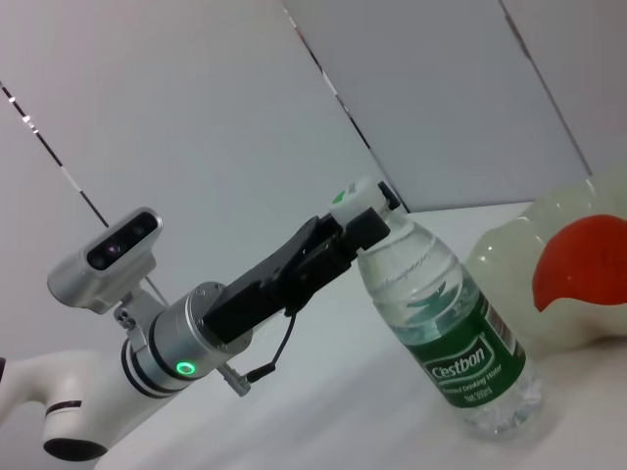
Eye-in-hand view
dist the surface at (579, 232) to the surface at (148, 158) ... 61.3 cm
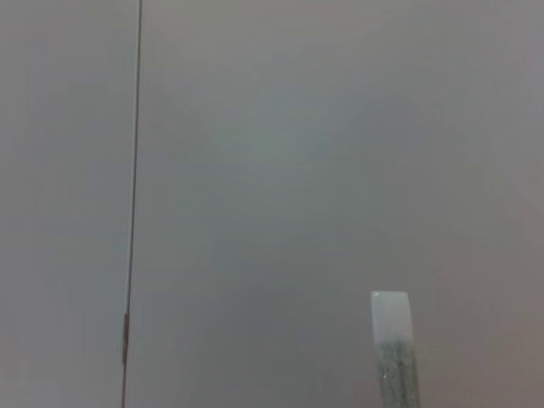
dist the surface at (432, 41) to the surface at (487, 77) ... 6.3 cm
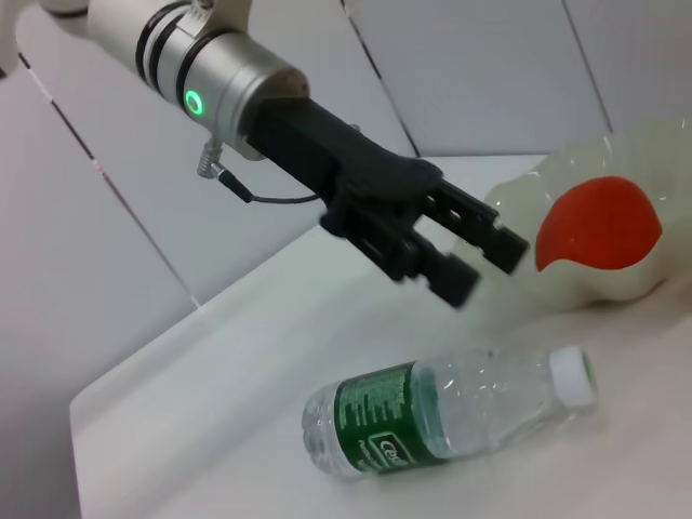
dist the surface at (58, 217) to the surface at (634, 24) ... 67.0 cm
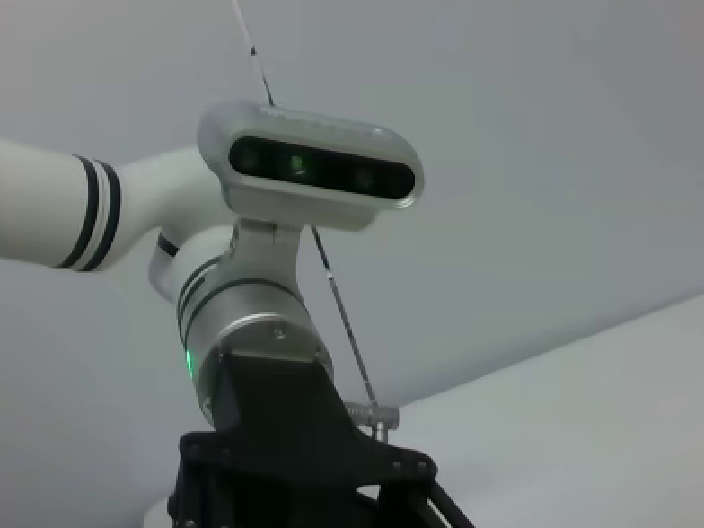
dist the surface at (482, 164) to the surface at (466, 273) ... 9.1 cm
